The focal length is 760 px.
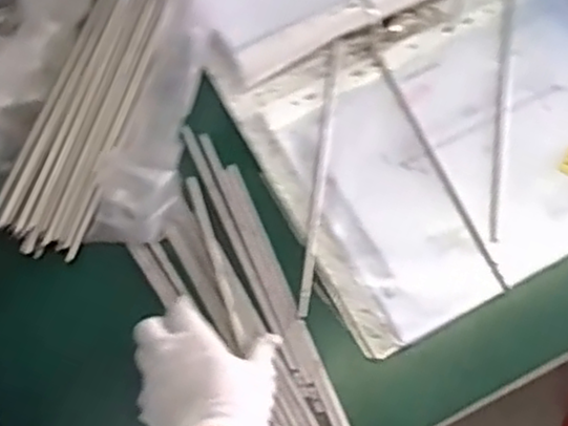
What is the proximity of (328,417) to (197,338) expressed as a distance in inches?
4.52

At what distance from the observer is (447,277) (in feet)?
1.930

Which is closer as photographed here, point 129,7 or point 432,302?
point 432,302

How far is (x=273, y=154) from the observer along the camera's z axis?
0.640 meters

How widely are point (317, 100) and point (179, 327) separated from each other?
0.233 m

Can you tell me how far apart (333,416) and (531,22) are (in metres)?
0.386

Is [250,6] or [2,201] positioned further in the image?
[250,6]

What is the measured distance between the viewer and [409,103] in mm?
646

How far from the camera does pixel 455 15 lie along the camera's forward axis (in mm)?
673

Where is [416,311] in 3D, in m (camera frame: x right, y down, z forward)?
(0.101, 0.075, 0.580)

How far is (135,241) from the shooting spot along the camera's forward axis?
60.8cm

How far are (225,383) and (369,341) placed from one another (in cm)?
12.5

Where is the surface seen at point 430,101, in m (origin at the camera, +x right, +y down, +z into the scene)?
(0.126, -0.095, 0.646)

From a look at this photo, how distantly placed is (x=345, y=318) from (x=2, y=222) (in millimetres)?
277

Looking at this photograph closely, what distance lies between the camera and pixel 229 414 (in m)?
0.484

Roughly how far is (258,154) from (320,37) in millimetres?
112

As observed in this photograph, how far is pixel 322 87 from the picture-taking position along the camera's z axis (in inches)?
25.69

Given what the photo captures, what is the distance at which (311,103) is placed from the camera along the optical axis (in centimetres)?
65.0

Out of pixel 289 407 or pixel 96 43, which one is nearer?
pixel 289 407

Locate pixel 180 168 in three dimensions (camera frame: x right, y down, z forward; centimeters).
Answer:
(-8.5, -3.6, 62.3)

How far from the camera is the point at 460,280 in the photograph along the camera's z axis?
58.6 cm
